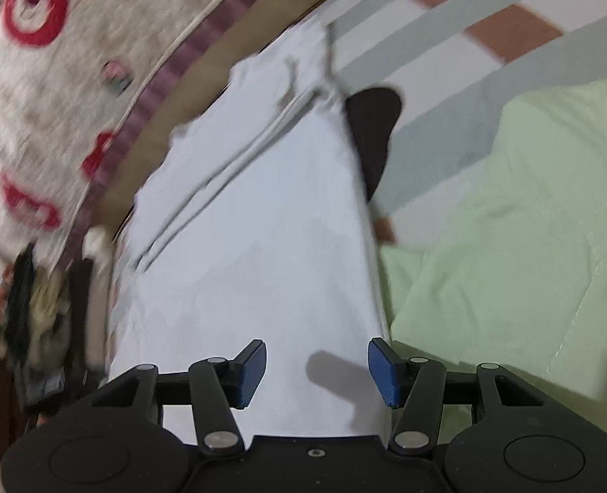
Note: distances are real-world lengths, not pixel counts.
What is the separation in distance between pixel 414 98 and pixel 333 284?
0.159m

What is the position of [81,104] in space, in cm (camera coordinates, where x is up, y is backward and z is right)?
(29.2, -48.4, -43.7)

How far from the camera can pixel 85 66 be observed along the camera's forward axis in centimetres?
42.3

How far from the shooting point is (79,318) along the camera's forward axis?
23.99 inches

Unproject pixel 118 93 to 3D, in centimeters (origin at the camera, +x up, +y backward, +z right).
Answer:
(29.8, -49.3, -34.8)

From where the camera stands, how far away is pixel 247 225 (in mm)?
310

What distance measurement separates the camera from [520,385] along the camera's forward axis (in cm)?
7.0

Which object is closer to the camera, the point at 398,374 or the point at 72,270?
the point at 398,374

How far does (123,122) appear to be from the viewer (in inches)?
21.72

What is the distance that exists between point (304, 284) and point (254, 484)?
17.8 cm

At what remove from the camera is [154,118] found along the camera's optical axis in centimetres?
56.5

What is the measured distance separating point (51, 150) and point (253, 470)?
79.2cm

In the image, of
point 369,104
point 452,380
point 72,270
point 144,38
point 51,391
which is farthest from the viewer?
point 72,270

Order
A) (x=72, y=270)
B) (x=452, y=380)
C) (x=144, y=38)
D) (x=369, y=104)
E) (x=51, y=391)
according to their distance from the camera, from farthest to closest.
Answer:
(x=72, y=270) → (x=51, y=391) → (x=144, y=38) → (x=369, y=104) → (x=452, y=380)

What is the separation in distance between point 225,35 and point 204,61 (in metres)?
0.063

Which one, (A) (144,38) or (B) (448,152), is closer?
(B) (448,152)

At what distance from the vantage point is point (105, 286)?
2.288 feet

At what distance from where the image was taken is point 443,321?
0.139 m

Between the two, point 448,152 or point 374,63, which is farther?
point 374,63

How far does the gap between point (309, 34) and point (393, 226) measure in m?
0.300

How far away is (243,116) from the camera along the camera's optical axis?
1.321 ft

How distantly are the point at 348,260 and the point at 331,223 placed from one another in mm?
37

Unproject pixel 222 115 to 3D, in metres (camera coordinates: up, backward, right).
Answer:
(0.206, -0.467, -0.125)
